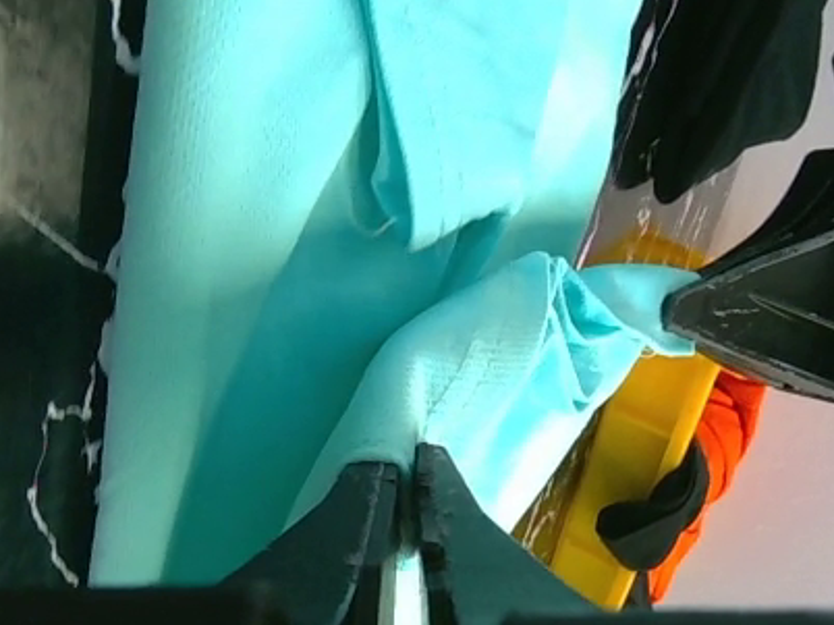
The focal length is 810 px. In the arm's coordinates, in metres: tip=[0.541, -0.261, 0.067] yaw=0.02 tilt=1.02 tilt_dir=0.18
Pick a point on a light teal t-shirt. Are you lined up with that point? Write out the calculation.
Light teal t-shirt: pixel (436, 48)
Going straight down, the gripper lands at: (253, 375)
Gap right in the picture: about 0.059 m
Gap up in the picture: about 0.050 m
Picture right, in the arm's axes = (cos(yaw), sin(yaw)) = (cos(0.02), sin(0.02)) = (1.000, 0.020)
Picture up, in the arm's axes = (-sin(yaw), cos(yaw)) = (-0.020, 1.000)
Move = gap right * picture right + gap up * picture up = 0.059 * (1.000, 0.020) + 0.050 * (-0.020, 1.000) = (0.058, 0.051) m
Goal = tip + move = (0.541, -0.261) + (0.058, 0.051) = (0.599, -0.210) m
Distance to move = sqrt(0.058^2 + 0.051^2) = 0.077 m
Lined up (within 0.02 m)? 0.077 >= 0.02, so no
